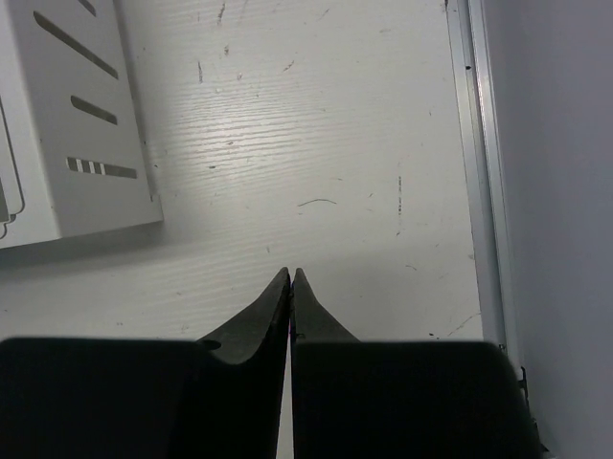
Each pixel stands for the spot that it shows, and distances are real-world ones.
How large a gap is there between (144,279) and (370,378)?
0.922 ft

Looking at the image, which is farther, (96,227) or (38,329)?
(38,329)

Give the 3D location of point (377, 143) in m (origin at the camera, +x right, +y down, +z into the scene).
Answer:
(0.054, -0.069, 0.283)

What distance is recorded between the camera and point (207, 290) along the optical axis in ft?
0.94

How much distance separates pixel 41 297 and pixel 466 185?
0.34 meters

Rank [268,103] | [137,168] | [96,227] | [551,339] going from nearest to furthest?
[96,227]
[137,168]
[268,103]
[551,339]

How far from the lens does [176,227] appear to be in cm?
27.9

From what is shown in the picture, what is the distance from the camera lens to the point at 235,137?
0.28 metres

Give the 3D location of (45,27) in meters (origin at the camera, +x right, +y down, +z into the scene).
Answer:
(-0.114, -0.091, 0.162)

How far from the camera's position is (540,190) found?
0.933 feet

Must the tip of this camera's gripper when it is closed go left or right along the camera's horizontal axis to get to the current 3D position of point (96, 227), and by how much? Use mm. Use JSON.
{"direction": "left", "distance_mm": 95}

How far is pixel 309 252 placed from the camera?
0.944 ft

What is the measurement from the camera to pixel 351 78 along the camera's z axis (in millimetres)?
277

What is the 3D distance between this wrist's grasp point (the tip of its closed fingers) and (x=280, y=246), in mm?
137

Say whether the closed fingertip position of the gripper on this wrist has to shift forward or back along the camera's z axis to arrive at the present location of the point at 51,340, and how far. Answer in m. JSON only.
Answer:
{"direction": "back", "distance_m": 0.115}

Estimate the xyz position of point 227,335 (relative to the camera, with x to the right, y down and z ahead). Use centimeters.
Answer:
(-1.8, 2.2, 8.3)

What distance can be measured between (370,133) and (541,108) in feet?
0.41

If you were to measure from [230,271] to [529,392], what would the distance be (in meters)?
0.28

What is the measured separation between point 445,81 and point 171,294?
0.26m

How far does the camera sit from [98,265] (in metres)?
0.28

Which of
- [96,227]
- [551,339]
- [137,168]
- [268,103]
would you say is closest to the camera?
[96,227]

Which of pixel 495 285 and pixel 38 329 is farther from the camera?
pixel 495 285

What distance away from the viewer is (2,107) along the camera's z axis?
0.14 m

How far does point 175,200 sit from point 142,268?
0.188ft

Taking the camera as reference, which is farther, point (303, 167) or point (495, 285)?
point (495, 285)

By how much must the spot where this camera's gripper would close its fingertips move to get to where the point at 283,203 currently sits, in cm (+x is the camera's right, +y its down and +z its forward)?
(-1.1, -4.1, 13.3)

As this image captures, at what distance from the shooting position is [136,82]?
0.874 ft
